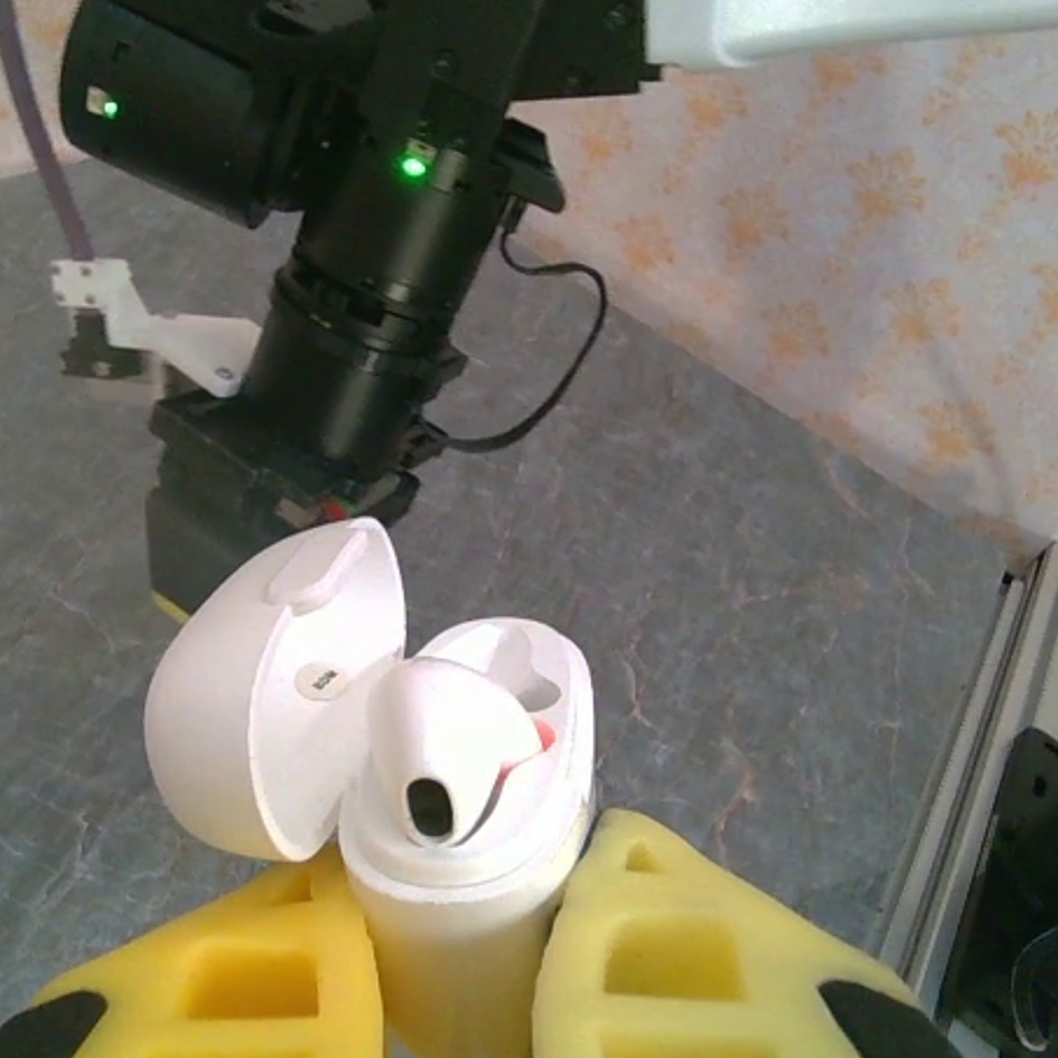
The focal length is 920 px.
Sweeping the lid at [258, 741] farther from the white earbud at [449, 734]: fingers go on which side of the lid, right or left, in the camera view?
Answer: right
Suppose a straight sweep across the picture passes the white earbud at [449, 734] and then the lid. Does it end on the left or right side?
Answer: left
